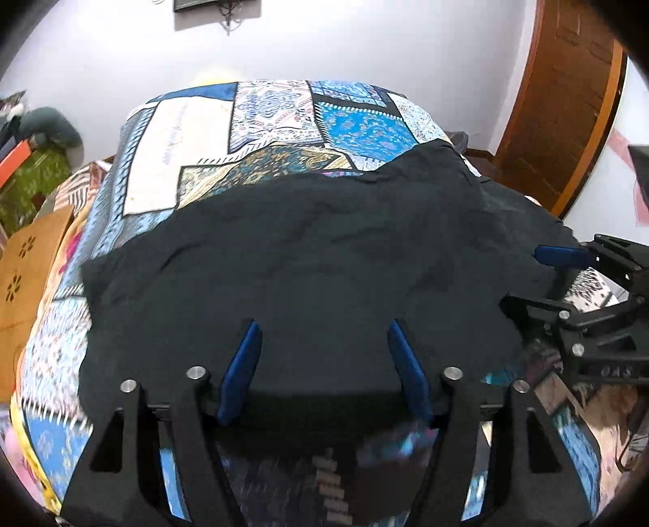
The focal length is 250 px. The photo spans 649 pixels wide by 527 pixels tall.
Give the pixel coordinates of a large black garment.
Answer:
[324, 243]

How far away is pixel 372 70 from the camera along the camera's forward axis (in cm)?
106.2

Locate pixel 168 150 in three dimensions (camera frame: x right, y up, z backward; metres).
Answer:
(-0.255, 0.180, -0.316)

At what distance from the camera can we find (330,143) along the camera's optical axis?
39.4 cm

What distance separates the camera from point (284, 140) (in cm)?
38.9

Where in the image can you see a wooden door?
(568, 101)

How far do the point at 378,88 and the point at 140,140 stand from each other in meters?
0.599

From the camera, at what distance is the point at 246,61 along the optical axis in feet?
2.860

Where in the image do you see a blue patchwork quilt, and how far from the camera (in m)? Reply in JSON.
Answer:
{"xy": [194, 134], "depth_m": 0.352}

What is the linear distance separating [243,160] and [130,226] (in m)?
0.193

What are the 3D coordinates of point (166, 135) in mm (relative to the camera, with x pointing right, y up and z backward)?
(-275, 219, -325)

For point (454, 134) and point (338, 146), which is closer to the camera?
point (338, 146)

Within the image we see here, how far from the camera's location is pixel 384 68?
41.88 inches

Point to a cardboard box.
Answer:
(29, 264)

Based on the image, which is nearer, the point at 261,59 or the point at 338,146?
the point at 338,146

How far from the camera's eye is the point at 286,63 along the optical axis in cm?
93.8

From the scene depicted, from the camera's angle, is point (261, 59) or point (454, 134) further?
point (454, 134)

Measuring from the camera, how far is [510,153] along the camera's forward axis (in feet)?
4.825

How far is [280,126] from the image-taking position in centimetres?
40.1

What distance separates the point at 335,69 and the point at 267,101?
909mm

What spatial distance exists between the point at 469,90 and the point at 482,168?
25.26 inches
